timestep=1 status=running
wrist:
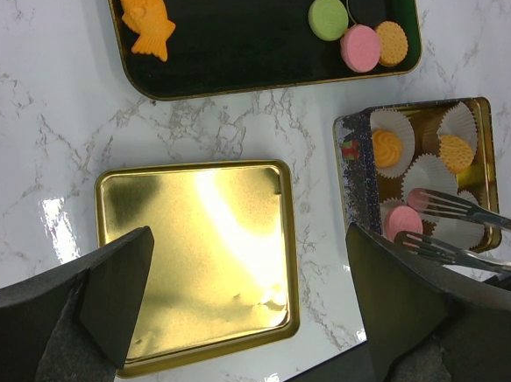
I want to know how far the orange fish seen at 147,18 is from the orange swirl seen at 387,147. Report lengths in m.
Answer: about 0.260 metres
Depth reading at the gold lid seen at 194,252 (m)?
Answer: about 0.309 metres
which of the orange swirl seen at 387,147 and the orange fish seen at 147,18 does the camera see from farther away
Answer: the orange swirl
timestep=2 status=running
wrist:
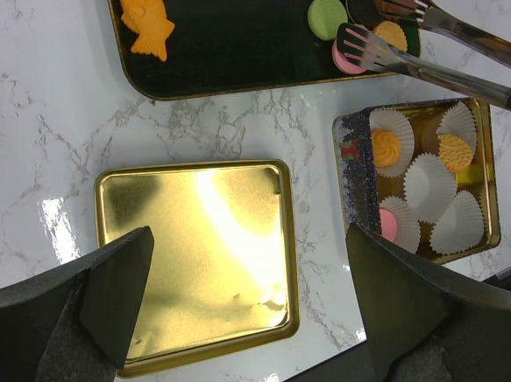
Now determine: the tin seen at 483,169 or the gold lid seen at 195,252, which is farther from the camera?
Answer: the tin
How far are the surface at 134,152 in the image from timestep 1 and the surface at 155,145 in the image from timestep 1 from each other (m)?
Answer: about 0.019 metres
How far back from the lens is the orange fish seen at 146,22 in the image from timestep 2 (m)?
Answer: about 0.275 metres
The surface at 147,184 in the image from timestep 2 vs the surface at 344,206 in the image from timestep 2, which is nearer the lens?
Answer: the surface at 147,184 in the image from timestep 2
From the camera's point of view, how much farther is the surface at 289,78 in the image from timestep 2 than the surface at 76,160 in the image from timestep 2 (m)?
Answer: about 0.065 metres
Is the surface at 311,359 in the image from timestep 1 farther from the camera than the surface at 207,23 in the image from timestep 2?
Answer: yes
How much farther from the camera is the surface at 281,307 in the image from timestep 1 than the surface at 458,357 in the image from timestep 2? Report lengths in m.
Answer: 0.273 metres
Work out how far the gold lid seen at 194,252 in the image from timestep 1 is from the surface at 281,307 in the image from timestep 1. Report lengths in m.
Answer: about 0.106 metres
